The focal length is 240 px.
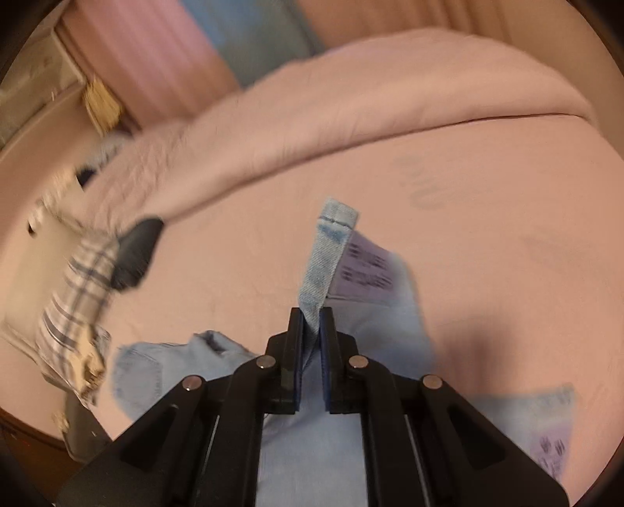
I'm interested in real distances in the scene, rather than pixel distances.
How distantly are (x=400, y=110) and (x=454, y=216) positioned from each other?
0.222 meters

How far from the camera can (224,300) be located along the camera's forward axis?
0.343 m

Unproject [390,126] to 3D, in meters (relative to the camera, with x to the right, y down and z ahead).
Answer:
(0.132, -0.224, 0.355)

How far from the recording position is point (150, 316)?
1.409 ft

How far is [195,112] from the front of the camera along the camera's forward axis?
1085 mm

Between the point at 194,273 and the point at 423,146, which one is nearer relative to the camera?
the point at 423,146

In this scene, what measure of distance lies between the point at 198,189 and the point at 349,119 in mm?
391

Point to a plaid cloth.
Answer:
(78, 296)

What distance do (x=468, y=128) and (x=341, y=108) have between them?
0.230m

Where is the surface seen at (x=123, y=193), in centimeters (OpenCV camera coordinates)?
(-81.2, -27.4, 77.1)

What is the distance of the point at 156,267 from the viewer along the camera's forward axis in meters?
0.535

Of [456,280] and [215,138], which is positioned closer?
[456,280]

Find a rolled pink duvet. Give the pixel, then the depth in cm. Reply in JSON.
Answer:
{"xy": [390, 98], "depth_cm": 33.5}

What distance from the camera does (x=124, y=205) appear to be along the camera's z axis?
29.65 inches

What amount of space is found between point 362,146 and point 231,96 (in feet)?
3.452

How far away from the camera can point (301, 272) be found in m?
0.303

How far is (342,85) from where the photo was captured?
0.462 m

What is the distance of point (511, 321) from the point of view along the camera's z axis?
0.157 meters

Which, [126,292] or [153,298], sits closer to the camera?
[153,298]
